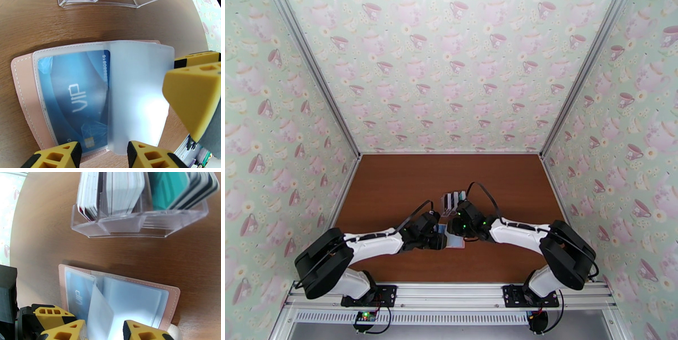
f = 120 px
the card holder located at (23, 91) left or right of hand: left
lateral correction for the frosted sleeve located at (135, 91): 0.021 m right
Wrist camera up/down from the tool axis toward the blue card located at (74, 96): up
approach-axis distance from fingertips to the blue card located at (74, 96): 0.012 m
